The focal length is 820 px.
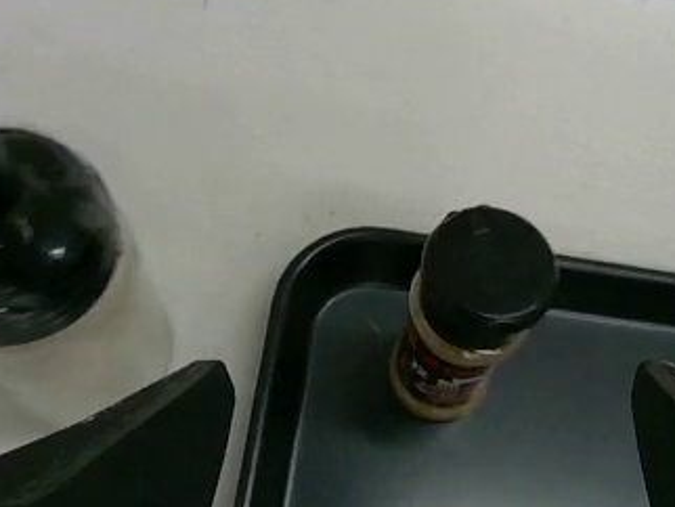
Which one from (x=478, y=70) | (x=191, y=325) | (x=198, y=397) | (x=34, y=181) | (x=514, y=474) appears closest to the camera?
(x=198, y=397)

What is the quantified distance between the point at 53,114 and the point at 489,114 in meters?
0.20

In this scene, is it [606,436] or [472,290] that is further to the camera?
[606,436]

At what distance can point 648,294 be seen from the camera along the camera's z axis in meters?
0.33

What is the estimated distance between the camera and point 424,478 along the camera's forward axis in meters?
0.31

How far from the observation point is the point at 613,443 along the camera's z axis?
32.0 cm

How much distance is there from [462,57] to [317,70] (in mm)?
72

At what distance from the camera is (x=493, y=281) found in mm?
235

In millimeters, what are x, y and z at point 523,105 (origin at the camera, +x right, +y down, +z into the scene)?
(91, -72, 394)

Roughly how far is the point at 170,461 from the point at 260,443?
17.2cm

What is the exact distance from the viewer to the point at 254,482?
0.29 m

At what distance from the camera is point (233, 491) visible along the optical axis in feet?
1.01

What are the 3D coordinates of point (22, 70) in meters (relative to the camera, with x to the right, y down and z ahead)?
(-0.138, -0.081, 0.386)

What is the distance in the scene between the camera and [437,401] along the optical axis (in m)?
0.30

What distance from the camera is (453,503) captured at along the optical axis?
0.31 m

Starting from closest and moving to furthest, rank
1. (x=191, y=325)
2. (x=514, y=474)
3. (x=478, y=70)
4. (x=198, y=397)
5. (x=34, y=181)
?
(x=198, y=397)
(x=34, y=181)
(x=514, y=474)
(x=191, y=325)
(x=478, y=70)

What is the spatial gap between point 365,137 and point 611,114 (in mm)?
124

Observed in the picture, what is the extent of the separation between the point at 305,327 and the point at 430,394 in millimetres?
60

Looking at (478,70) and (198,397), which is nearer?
(198,397)

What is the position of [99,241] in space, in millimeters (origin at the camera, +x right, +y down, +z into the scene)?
(-64, -3, 235)

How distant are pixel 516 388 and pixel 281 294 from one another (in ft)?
0.34

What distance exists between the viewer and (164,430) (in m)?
0.12
